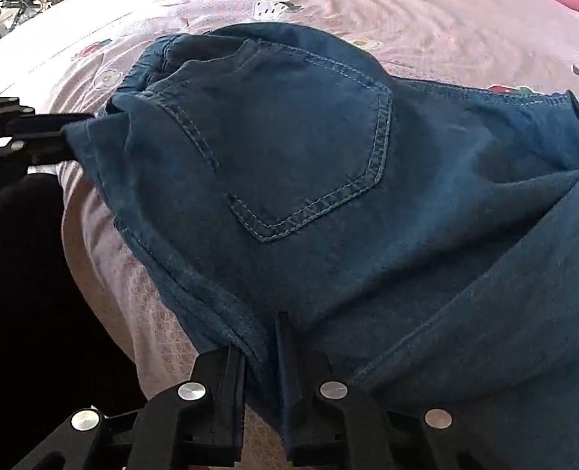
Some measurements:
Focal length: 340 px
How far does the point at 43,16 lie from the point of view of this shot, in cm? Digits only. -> 85.6
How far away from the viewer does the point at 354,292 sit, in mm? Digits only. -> 106
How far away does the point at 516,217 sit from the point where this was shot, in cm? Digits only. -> 10.5
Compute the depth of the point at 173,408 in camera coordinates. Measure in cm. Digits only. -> 6.5
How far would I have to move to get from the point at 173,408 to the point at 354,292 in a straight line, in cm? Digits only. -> 6.5
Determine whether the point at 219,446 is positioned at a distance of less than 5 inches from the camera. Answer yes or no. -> Yes.
